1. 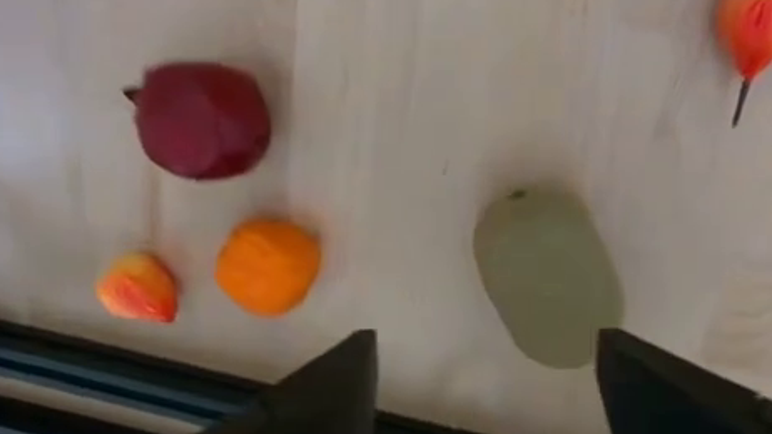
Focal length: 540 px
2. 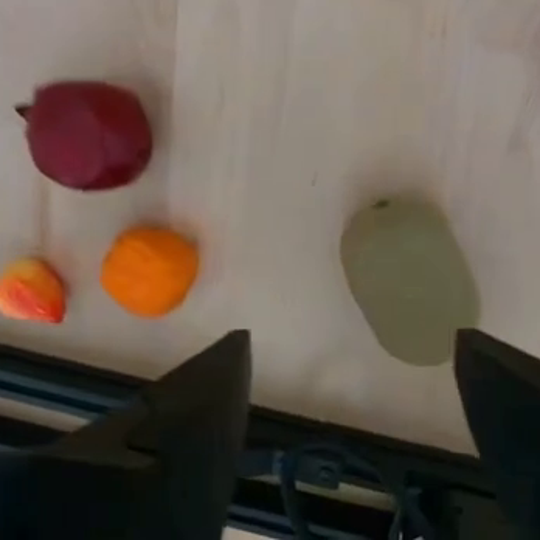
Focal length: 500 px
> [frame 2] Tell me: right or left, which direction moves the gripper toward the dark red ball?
Left
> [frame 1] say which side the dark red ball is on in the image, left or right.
Left
